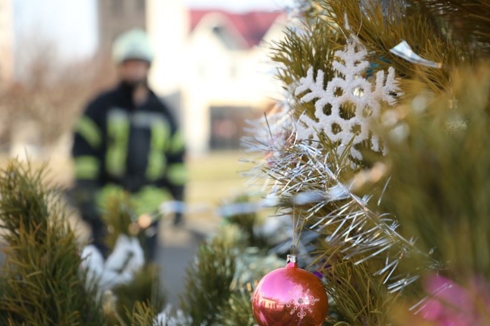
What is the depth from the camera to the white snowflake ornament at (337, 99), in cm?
76.3
